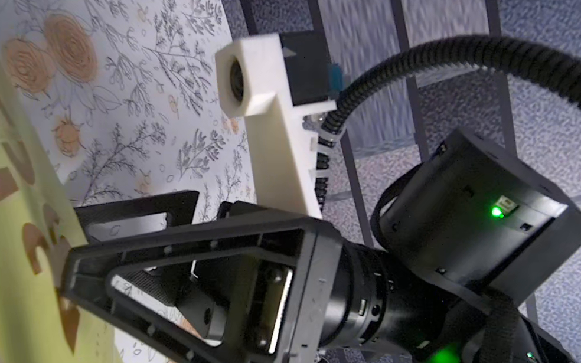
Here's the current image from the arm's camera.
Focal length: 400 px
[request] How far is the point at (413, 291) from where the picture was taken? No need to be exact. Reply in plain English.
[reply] The point at (413, 291) is at a depth of 22 centimetres.
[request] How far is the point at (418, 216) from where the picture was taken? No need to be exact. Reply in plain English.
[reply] The point at (418, 216) is at a depth of 21 centimetres.
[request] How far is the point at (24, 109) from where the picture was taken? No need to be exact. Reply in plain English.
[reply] The point at (24, 109) is at a depth of 18 centimetres.
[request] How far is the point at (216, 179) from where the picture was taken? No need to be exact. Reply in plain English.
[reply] The point at (216, 179) is at a depth of 38 centimetres.
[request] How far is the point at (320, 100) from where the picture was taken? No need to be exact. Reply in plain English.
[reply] The point at (320, 100) is at a depth of 20 centimetres.
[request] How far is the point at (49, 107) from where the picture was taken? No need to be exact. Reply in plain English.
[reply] The point at (49, 107) is at a depth of 20 centimetres.
